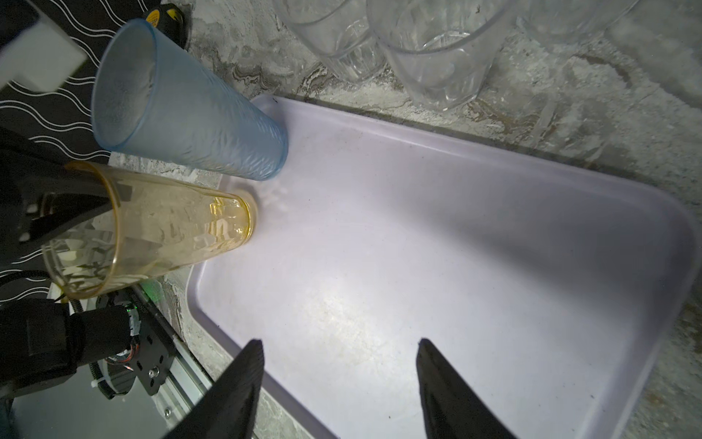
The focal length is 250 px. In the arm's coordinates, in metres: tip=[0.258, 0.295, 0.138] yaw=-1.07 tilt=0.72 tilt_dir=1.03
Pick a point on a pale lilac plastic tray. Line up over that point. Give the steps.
Pale lilac plastic tray: pixel (530, 261)
Where the gripper would land: (402, 300)
Gap right in the image ≈ 0.091 m
Gap up in the image ≈ 0.032 m
Image right, in the arm's axes = (cos(yaw), sin(yaw)) = (cos(-1.07), sin(-1.07)) = (0.480, -0.877)
Image up, in the arm's axes = (-sin(yaw), cos(yaw)) = (0.877, 0.480)
Move = gap right * image right + gap up * image up = 0.091 * (0.480, -0.877) + 0.032 * (0.877, 0.480) = (0.072, -0.064) m
Target = tip + move = (0.258, 0.295) + (0.072, -0.064) = (0.330, 0.231) m
Length of the move = sqrt(0.072^2 + (-0.064)^2) = 0.096 m
Lined up already (within 0.02 m)? 0.096 >= 0.02, so no
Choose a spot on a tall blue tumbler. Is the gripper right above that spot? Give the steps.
Tall blue tumbler: pixel (169, 113)
Where the gripper would land: (402, 300)
Gap right in the image ≈ -0.124 m
Gap up in the image ≈ 0.120 m
Image right, in the arm's axes = (cos(yaw), sin(yaw)) = (cos(-1.07), sin(-1.07)) = (0.480, -0.877)
Image up, in the arm's axes = (-sin(yaw), cos(yaw)) = (0.877, 0.480)
Move = gap right * image right + gap up * image up = -0.124 * (0.480, -0.877) + 0.120 * (0.877, 0.480) = (0.046, 0.166) m
Target = tip + move = (0.258, 0.295) + (0.046, 0.166) = (0.304, 0.461) m
Length of the move = sqrt(0.046^2 + 0.166^2) = 0.172 m
Lined up (within 0.02 m)? 0.172 >= 0.02, so no
